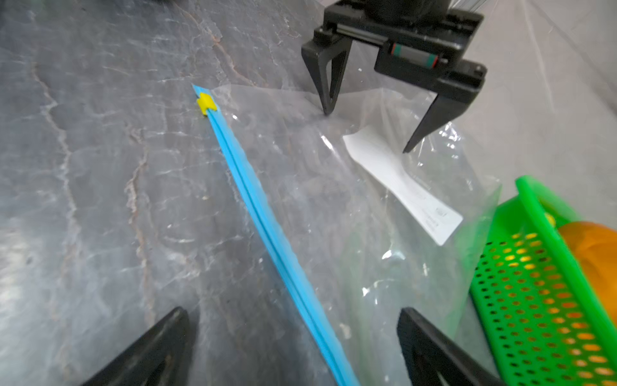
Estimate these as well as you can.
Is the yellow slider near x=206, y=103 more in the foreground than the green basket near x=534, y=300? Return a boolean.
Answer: True
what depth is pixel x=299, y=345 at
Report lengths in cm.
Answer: Approximately 13.3 centimetres
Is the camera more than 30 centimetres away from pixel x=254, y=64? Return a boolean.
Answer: False
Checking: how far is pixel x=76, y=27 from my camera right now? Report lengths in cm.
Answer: Approximately 13.6 centimetres
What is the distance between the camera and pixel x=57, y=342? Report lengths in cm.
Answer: Approximately 8.4 centimetres
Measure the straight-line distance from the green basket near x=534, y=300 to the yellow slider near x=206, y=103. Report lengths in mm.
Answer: Approximately 339 millimetres
